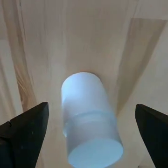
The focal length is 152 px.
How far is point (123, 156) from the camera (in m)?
0.260
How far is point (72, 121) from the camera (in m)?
0.104
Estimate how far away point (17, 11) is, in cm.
10.7
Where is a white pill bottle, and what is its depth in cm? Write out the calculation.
Pixel: (89, 116)
Endpoints: (63, 124), (115, 116)
Size in pixels = sqrt((115 - 63)^2 + (124 - 116)^2) = 53 px
True size ≈ 3.9 cm
Depth = focal length * true size / size in pixels = 152 * 3.9 / 53 = 11.2 cm
